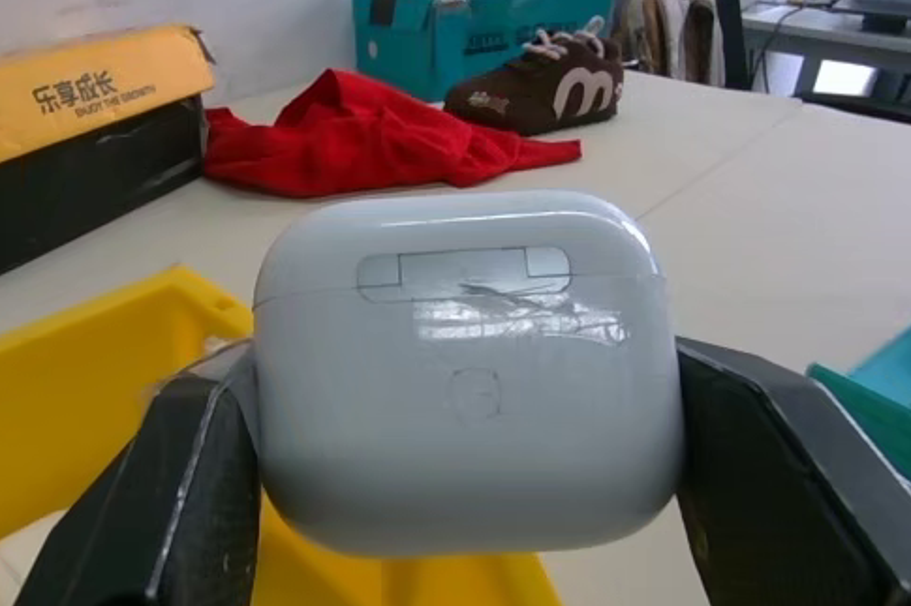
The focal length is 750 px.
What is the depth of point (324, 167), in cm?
52.4
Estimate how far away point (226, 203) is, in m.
0.53
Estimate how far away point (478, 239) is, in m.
0.09
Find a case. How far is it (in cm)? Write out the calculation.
Pixel: (476, 344)
Edges: (260, 381), (677, 365)
Size in pixels = √((677 − 260)² + (381 − 365)²) = 417 px
Physical size ≈ 5.1 cm
Distance from the camera = focal length × physical size ÷ size in pixels = 750 × 5.1 ÷ 417 = 9.2 cm
